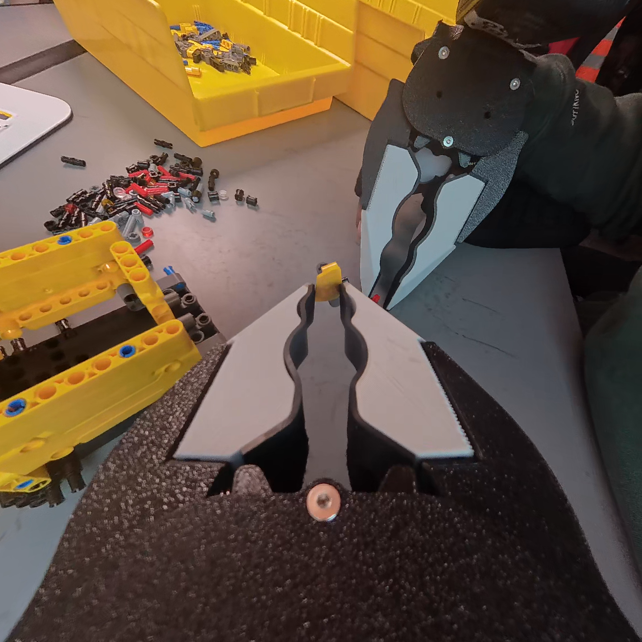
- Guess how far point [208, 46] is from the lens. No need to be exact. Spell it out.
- thirty-nine centimetres
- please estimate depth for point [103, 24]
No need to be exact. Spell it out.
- twenty-eight centimetres
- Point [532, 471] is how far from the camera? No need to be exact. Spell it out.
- six centimetres
